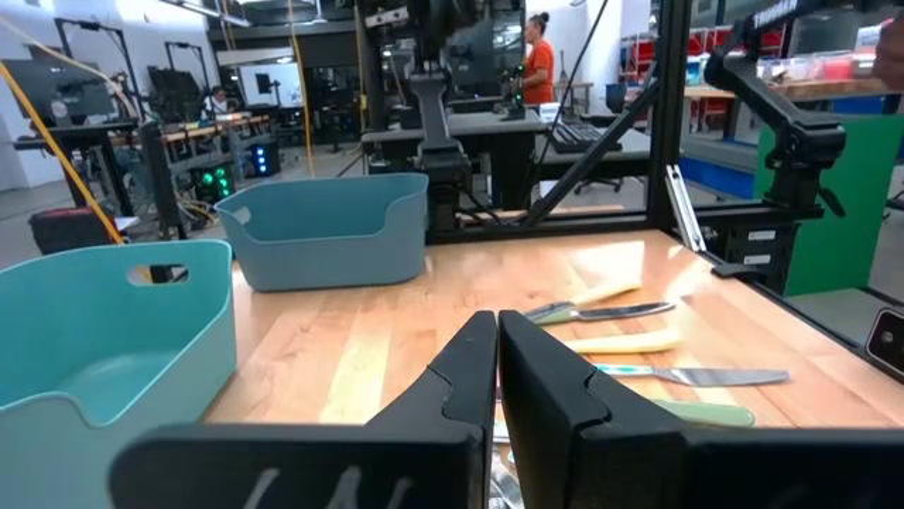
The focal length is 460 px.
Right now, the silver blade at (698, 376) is 36.0 centimeters from the gripper tips.
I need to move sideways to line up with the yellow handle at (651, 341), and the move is 18.0 centimeters right.
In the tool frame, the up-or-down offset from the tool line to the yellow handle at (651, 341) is 17.2 centimeters down.
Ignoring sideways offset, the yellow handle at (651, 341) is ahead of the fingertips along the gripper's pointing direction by 29.5 centimeters.
